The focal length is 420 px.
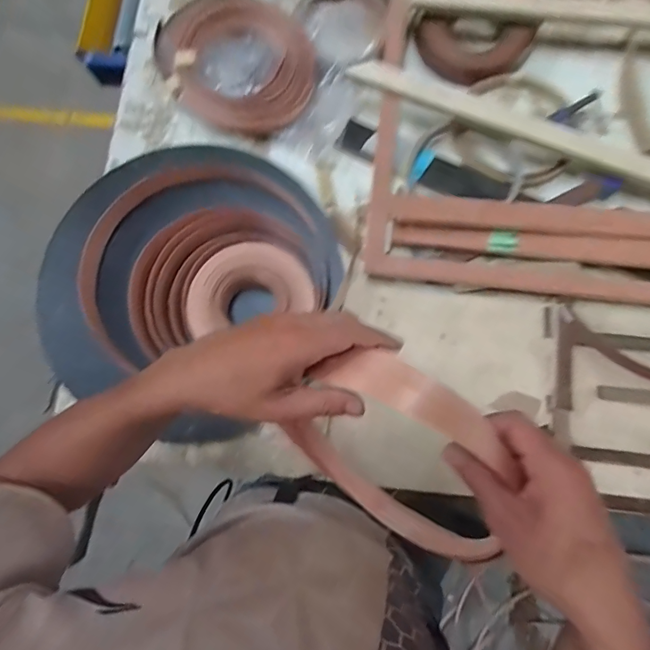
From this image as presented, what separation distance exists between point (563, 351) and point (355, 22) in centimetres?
67.1

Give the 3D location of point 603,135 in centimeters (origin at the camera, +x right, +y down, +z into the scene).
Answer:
(48.0, -32.6, 70.7)

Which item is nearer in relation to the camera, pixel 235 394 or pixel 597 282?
pixel 235 394

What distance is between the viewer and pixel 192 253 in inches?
25.06

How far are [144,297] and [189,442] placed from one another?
0.230 metres

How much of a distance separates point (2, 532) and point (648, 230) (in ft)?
2.724

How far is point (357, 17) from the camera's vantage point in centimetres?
75.0

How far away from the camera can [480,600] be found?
3.901 feet

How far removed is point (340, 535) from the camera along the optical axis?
0.391 metres

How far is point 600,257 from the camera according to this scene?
62.4cm

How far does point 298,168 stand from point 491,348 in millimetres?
440

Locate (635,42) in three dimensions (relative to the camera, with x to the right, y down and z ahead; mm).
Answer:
(541, -492, 713)

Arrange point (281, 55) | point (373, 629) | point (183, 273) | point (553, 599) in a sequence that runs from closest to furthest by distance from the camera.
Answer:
point (553, 599), point (373, 629), point (183, 273), point (281, 55)

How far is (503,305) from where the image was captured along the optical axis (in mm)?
648

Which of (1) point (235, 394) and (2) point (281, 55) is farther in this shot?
(2) point (281, 55)

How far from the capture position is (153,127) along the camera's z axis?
763 mm

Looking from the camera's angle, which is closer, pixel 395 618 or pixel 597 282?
pixel 395 618

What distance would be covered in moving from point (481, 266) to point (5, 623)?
2.149ft

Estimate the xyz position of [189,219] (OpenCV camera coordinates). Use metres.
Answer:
(-0.210, -0.163, 0.649)

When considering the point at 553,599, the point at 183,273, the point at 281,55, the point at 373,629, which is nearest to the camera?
the point at 553,599

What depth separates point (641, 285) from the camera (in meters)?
0.639

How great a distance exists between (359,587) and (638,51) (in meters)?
0.964

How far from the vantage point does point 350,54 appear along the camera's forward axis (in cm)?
72.7
